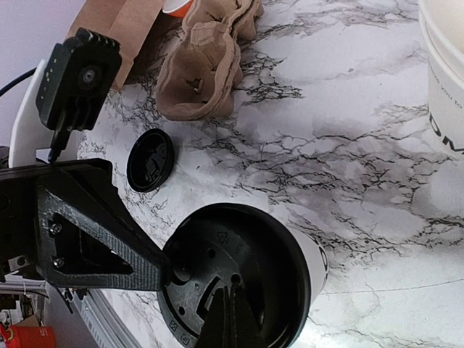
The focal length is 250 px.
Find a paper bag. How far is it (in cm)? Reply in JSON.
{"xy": [125, 21], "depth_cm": 32.5}
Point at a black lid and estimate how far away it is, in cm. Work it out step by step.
Pixel: (150, 163)
Endpoints: (136, 190), (165, 133)
Size in pixels = √((165 − 136)² + (190 − 133)²) = 64 px
Physical size ≈ 8.8 cm
Depth = focal length × physical size ÷ size in pixels = 250 × 8.8 ÷ 64 = 34.4 cm
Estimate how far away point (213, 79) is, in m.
0.291
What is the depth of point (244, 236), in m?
0.102
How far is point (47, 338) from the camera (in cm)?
51.4
